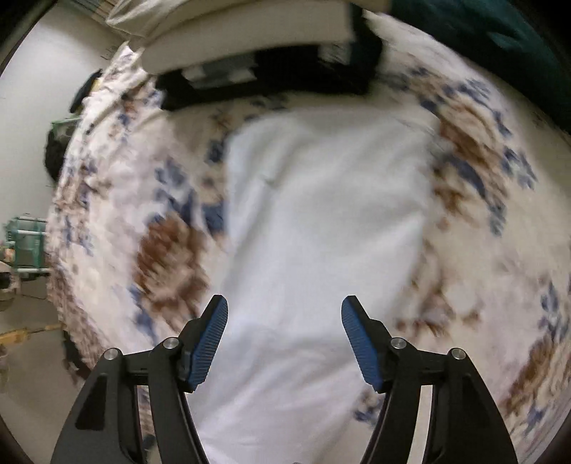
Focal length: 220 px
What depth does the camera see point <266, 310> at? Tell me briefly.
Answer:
Around 0.194 m.
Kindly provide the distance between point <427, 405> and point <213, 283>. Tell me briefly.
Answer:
Around 0.307 m.
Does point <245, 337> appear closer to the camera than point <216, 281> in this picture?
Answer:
yep
